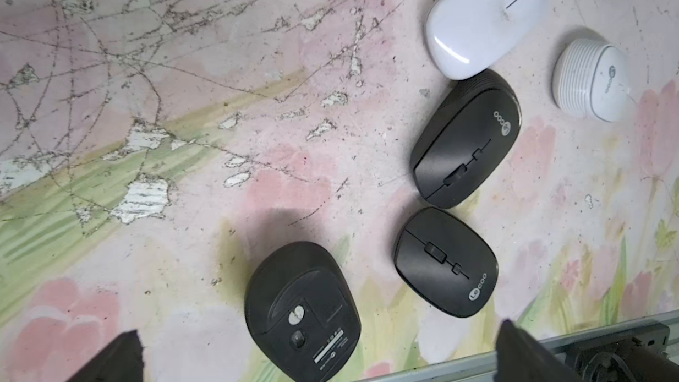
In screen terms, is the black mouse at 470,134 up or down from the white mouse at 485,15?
Down.
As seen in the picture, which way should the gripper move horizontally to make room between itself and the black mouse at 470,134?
Left.
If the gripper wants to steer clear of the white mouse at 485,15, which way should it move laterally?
Left.
